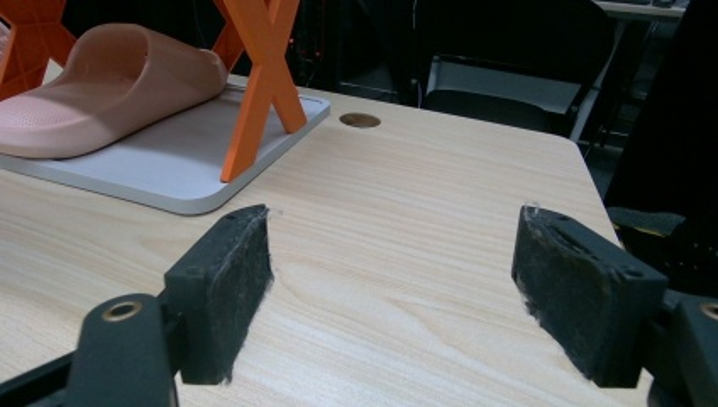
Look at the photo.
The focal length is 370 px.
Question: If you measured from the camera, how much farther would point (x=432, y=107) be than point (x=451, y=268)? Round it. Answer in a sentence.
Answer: Measured from the camera, point (x=432, y=107) sits behind point (x=451, y=268) by 37 inches.

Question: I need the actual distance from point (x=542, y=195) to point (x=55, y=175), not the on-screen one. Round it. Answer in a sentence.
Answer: The actual distance between point (x=542, y=195) and point (x=55, y=175) is close to 15 inches.

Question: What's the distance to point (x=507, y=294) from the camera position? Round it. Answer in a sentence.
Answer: The z-distance from the camera to point (x=507, y=294) is 8 inches.

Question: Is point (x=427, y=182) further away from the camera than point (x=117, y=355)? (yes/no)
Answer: yes

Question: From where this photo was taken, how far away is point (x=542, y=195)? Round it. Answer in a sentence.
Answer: From the lens, point (x=542, y=195) is about 13 inches away.

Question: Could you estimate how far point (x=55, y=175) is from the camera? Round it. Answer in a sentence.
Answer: The camera is separated from point (x=55, y=175) by 11 inches.

